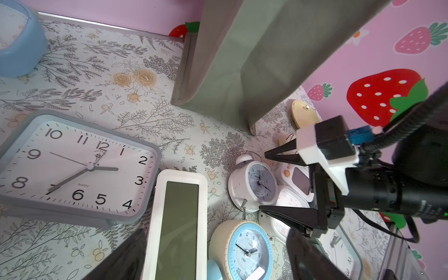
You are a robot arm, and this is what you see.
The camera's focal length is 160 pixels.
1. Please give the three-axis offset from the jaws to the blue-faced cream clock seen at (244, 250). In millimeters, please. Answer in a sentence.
Move the gripper 37 millimetres right, 146 millimetres down and 78 millimetres forward.
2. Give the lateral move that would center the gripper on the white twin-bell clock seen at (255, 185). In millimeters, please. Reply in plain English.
63 millimetres right to line up with the white twin-bell clock seen at (255, 185).
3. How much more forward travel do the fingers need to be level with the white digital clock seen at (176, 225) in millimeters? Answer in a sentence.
I'd say 66 millimetres.
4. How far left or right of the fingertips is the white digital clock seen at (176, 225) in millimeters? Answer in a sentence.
My estimate is 51 millimetres left.
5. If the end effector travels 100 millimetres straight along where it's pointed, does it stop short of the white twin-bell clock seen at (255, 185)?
yes
